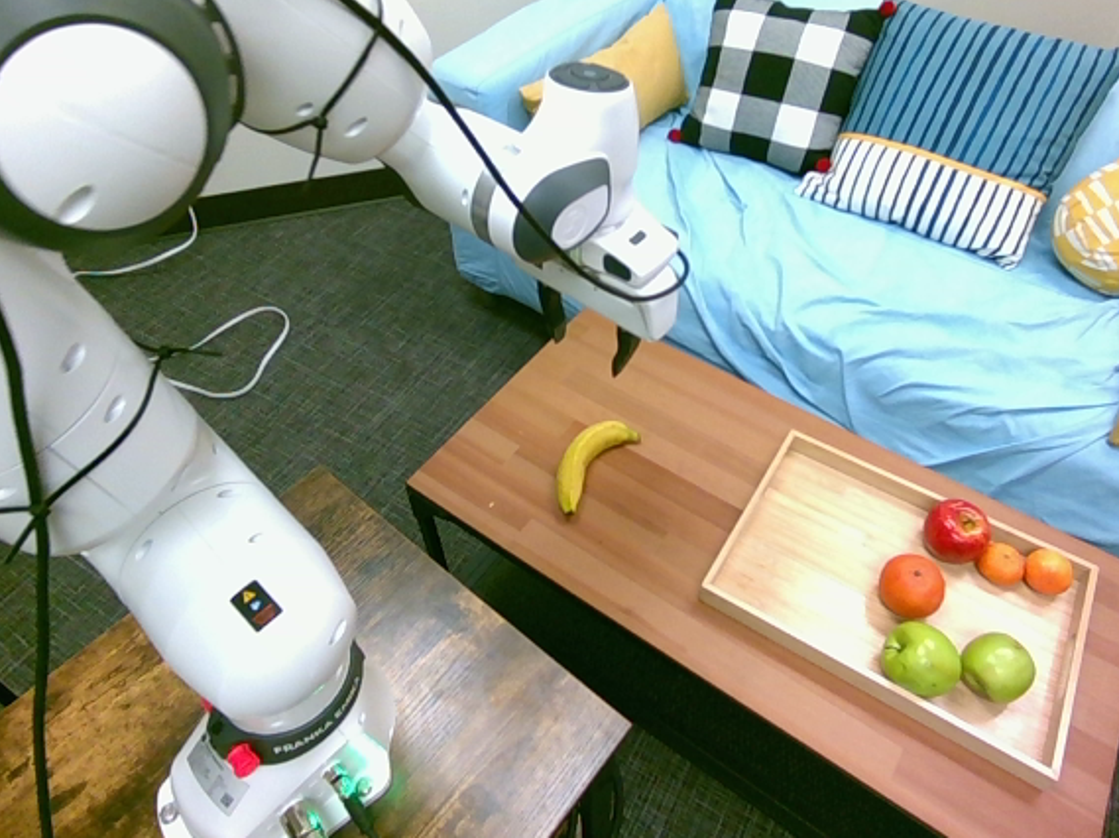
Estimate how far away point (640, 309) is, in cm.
79.7
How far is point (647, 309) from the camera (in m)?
0.781
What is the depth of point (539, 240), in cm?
65.1
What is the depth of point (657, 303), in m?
0.773
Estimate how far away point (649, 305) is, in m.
0.774
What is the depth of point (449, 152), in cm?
67.2
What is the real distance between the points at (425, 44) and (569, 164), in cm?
21.2
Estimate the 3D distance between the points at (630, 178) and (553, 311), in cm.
23.6
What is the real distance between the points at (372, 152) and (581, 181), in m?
0.225
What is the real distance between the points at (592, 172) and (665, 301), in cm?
17.6
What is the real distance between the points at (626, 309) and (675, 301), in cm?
5.1
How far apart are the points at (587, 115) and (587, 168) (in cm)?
4.4
